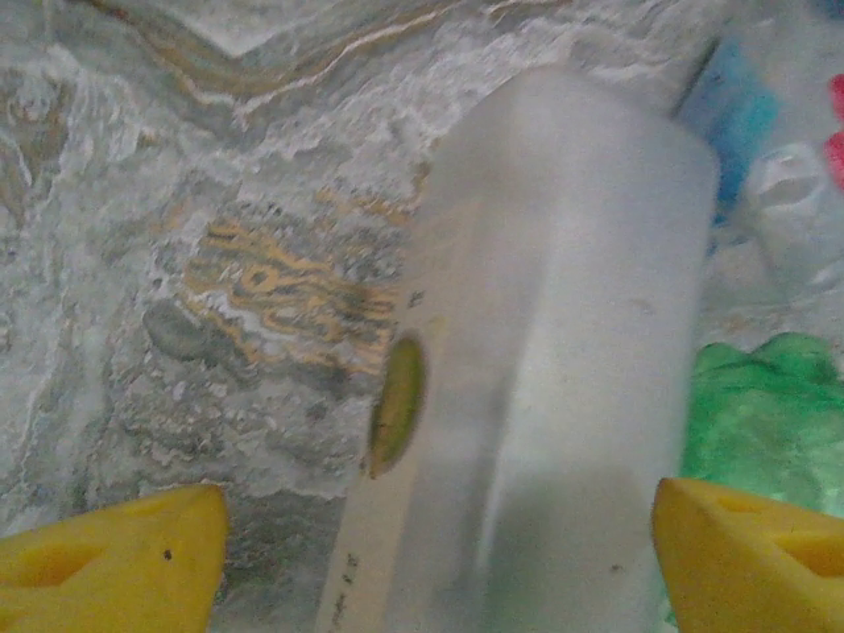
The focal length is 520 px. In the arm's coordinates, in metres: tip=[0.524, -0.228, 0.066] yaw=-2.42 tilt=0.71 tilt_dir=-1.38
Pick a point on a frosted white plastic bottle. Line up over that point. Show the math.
Frosted white plastic bottle: pixel (551, 289)
Where the gripper would land: (435, 511)
Error right in the picture ≈ 0.018 m
Error up in the picture ≈ 0.040 m
Picture right, in the arm's axes = (cos(yaw), sin(yaw)) = (cos(-2.42), sin(-2.42)) = (-0.751, -0.661)
Picture up, in the arm's axes = (-sin(yaw), cos(yaw)) = (0.661, -0.751)
Move = error right * picture right + error up * picture up = 0.018 * (-0.751, -0.661) + 0.040 * (0.661, -0.751) = (0.013, -0.042) m
Target = tip + move = (0.524, -0.228) + (0.013, -0.042) = (0.537, -0.270) m
Distance to move = sqrt(0.013^2 + (-0.042)^2) = 0.044 m
Lined up before moving (within 0.02 m)? 0.044 >= 0.02, so no
